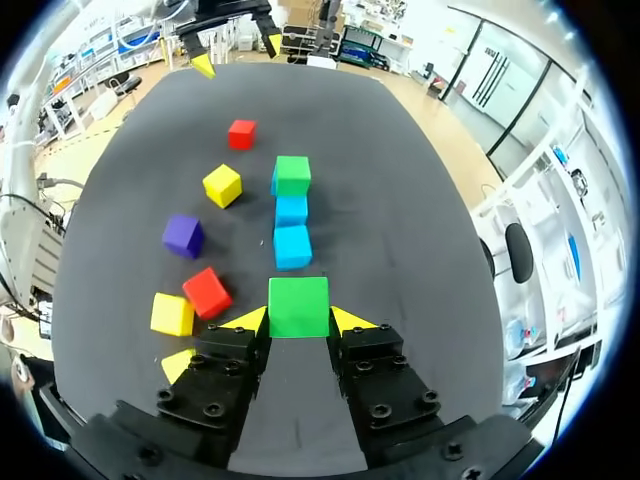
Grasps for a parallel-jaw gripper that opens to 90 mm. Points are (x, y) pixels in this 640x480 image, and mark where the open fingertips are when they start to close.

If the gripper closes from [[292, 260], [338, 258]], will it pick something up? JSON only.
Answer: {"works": false, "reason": "finger_hits_object"}

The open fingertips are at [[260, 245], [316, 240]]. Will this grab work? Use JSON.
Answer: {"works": true}

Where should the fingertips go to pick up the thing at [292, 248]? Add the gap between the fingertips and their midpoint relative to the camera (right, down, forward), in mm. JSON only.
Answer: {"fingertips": [[264, 253], [316, 250]], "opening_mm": 52, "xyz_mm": [-16, 18, 206]}

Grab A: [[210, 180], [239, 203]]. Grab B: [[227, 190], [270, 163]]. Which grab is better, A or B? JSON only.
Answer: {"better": "A", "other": "finger_hits_object"}

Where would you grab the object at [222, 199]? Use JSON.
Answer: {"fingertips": [[198, 193], [250, 188]]}

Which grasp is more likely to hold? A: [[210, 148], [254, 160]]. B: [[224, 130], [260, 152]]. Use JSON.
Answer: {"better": "B", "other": "misses"}

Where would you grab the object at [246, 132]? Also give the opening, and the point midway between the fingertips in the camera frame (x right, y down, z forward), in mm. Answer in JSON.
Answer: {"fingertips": [[226, 137], [260, 141]], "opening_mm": 53, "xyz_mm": [-91, -135, 271]}

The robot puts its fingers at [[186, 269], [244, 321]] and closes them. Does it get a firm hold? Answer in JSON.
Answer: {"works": true}

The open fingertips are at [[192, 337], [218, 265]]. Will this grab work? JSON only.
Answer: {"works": false, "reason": "blocked"}

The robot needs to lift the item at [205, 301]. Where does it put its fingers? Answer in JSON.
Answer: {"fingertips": [[192, 267], [234, 326]]}

